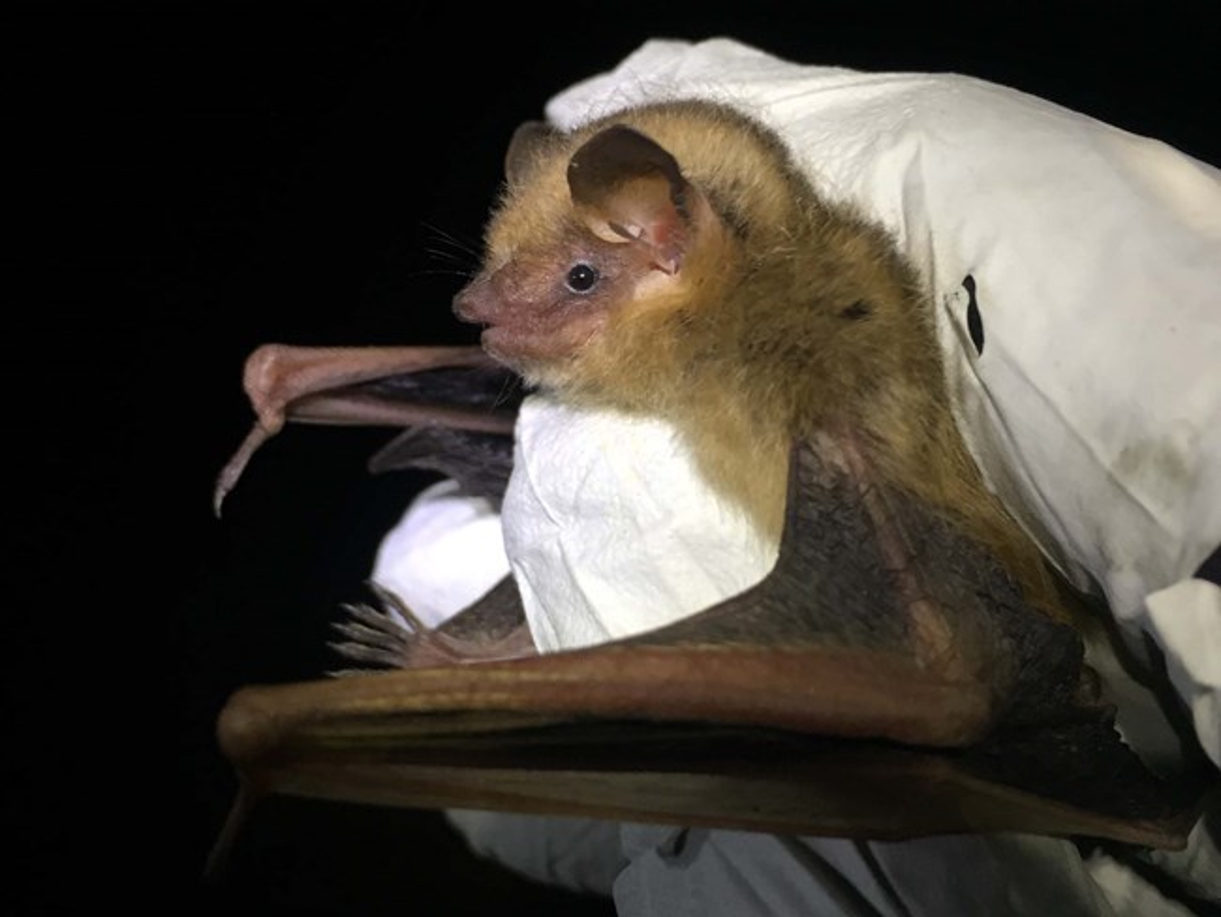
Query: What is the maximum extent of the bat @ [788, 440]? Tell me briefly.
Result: around 8.5 cm
